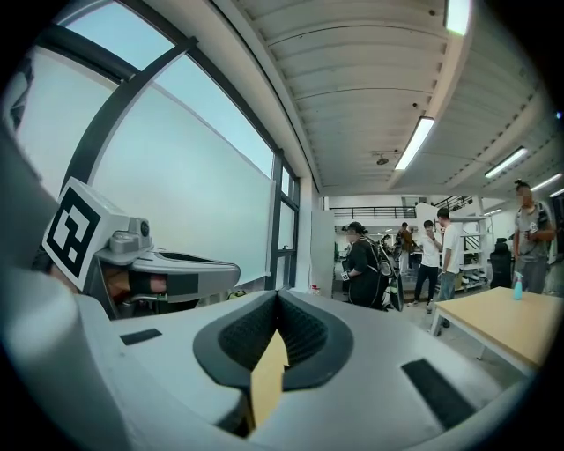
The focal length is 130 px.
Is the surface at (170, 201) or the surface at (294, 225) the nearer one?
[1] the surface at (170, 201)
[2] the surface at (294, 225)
1
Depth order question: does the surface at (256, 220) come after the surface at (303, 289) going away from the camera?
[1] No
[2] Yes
1
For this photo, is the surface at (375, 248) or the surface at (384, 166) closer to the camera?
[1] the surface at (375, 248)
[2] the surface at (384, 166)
1
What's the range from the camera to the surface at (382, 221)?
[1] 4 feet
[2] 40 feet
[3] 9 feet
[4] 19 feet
4
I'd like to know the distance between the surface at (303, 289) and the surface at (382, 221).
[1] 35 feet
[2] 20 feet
2
